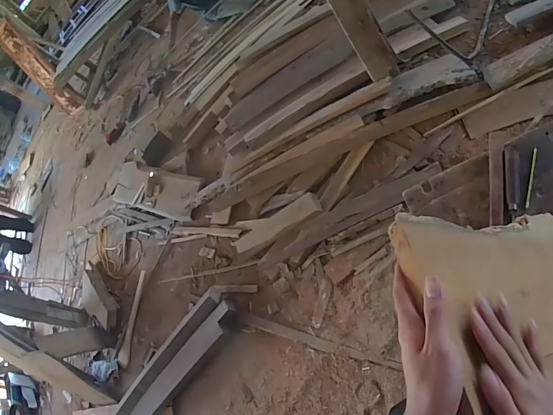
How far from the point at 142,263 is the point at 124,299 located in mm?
269

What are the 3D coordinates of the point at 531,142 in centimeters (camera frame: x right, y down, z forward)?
(52.3, -15.8, 71.1)

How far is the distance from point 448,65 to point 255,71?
1225mm

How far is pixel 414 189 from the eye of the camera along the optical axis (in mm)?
817

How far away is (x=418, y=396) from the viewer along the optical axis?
29.7 centimetres

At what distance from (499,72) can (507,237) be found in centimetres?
150.1

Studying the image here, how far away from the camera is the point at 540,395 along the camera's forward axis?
272 mm

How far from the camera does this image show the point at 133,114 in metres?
3.579

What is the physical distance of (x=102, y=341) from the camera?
8.180 ft

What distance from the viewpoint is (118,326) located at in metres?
2.464

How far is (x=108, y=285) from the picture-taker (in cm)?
268.9

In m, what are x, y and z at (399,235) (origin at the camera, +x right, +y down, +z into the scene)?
(0.122, 0.027, 0.379)

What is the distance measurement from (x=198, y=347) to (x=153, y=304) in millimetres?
590

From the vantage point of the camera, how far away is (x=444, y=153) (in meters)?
1.650

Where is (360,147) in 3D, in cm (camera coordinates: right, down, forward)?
(39.1, -29.1, 186.7)

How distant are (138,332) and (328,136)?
5.508 feet

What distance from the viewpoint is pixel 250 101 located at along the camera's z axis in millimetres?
2330

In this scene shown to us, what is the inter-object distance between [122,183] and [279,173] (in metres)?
1.487
